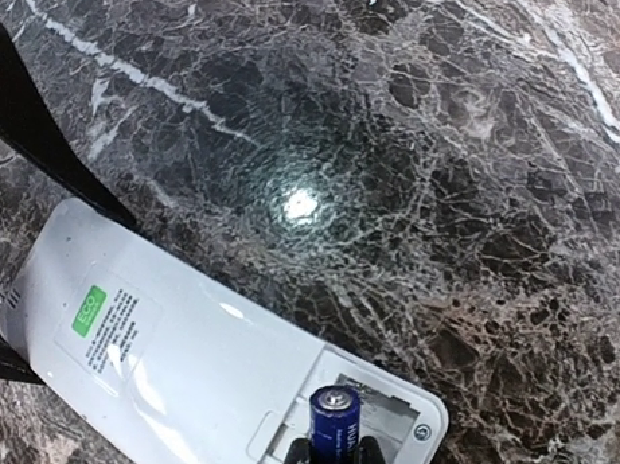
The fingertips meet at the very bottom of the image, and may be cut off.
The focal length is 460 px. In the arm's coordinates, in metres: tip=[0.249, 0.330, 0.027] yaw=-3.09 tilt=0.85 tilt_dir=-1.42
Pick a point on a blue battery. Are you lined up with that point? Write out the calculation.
Blue battery: pixel (334, 404)
Spot straight below the gripper: (333, 457)
Gap right in the image ~ 0.002 m
Gap up in the image ~ 0.013 m
Image right, in the arm's axes = (cos(yaw), sin(yaw)) = (cos(-3.09), sin(-3.09)) = (-0.999, -0.052)
Image up, in the arm's axes = (-sin(yaw), cos(yaw)) = (0.052, -0.999)
Move = gap right * image right + gap up * image up = 0.002 * (-0.999, -0.052) + 0.013 * (0.052, -0.999) = (-0.001, -0.013) m
Goal = tip + move = (0.249, 0.330) + (-0.001, -0.013) = (0.248, 0.317) m
Distance to move = sqrt((-0.001)**2 + (-0.013)**2) = 0.013 m
Lined up (within 0.02 m)? 0.013 < 0.02, so yes
